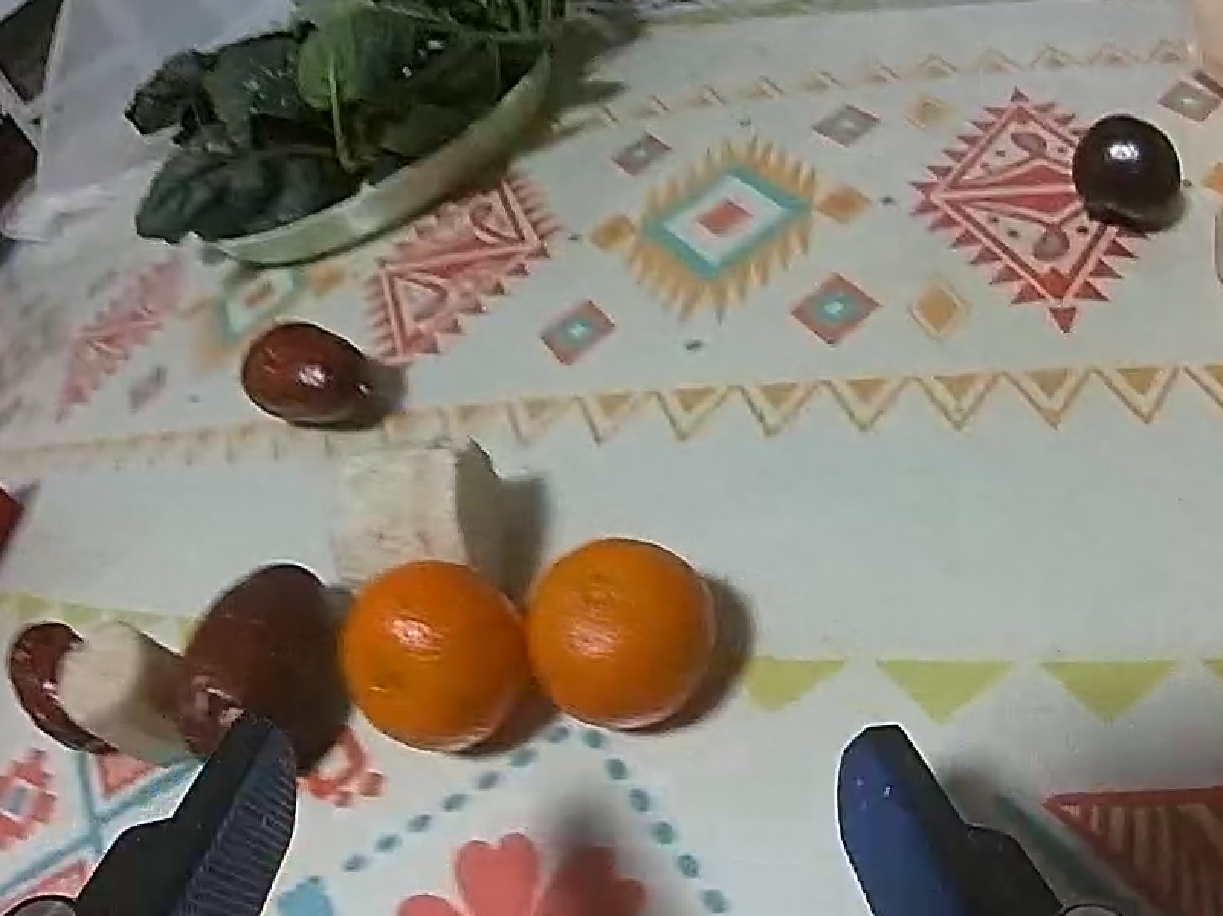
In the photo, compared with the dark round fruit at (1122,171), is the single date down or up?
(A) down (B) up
A
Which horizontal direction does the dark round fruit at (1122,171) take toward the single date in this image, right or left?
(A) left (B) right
A
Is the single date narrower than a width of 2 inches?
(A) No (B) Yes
B
